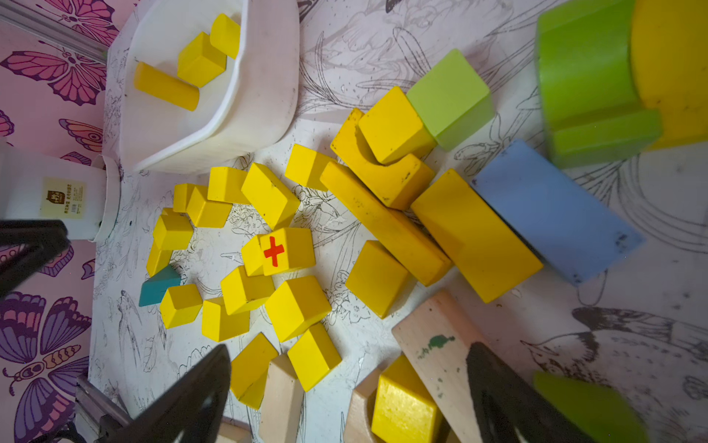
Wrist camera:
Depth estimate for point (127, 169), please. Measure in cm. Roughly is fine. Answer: Approx. 27 cm.
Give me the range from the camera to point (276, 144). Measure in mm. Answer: Approx. 238 mm.
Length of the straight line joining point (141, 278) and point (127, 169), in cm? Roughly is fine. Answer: Approx. 21 cm.
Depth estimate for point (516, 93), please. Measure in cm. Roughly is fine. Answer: Approx. 13 cm.
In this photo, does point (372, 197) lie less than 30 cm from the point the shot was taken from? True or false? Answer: True.
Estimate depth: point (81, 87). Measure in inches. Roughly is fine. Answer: Approx. 24 in.
